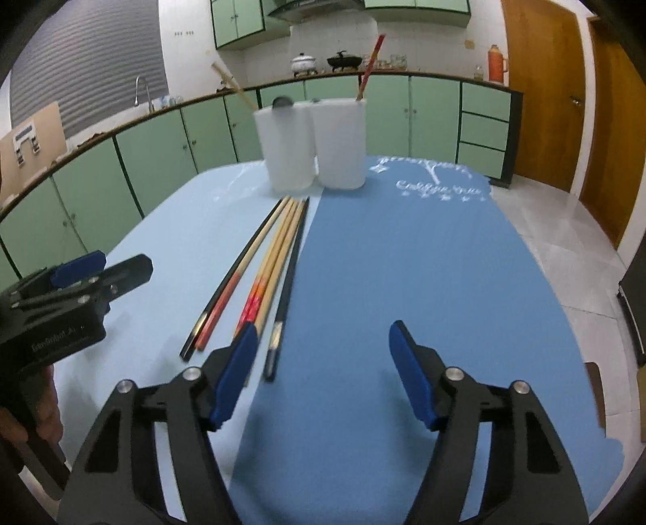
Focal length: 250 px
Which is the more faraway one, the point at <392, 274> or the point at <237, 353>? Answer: The more distant is the point at <392, 274>.
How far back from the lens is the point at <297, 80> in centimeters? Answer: The camera is 160.4 cm from the point at <297, 80>.
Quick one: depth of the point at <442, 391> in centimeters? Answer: Approximately 6.6 cm.
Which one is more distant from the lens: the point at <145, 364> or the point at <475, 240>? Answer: The point at <475, 240> is the more distant one.
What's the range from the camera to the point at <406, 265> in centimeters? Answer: About 20.5 cm from the camera.
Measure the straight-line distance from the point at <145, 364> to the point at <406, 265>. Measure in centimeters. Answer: About 23.3 cm apart.
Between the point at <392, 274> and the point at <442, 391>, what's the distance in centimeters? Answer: approx 13.9 cm
